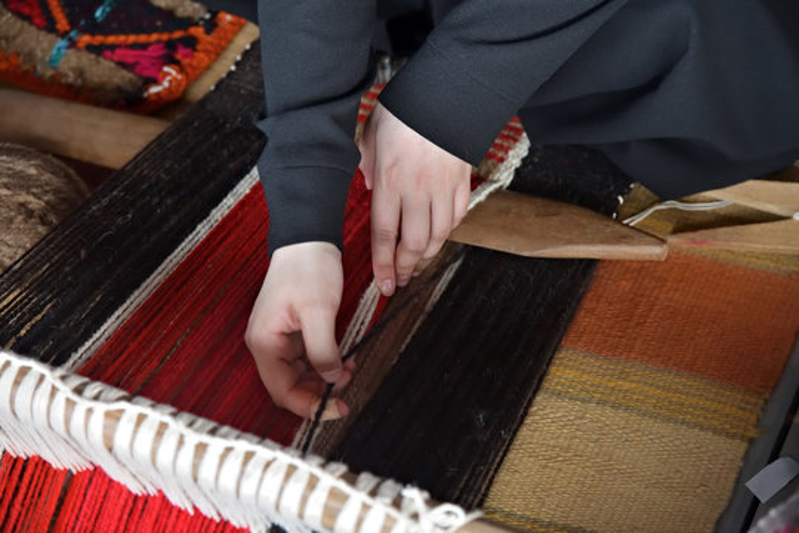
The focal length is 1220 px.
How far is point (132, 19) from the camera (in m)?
1.54
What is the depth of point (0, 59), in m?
1.52
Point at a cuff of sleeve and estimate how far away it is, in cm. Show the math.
Pixel: (447, 104)
Opposite edges: (398, 73), (496, 135)
Size in pixels = √((496 - 398)² + (135 - 73)²) = 116 px
True size ≈ 10.1 cm
Distance = focal length × true size / size in pixels = 1220 × 10.1 / 116 = 106.2 cm
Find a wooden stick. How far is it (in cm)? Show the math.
Pixel: (552, 230)
Opposite edges: (463, 219), (665, 246)
Size in pixels = √((665 - 463)² + (246 - 219)²) = 204 px
True size ≈ 19.5 cm
Distance = focal length × true size / size in pixels = 1220 × 19.5 / 204 = 116.6 cm
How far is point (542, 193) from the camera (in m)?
1.24
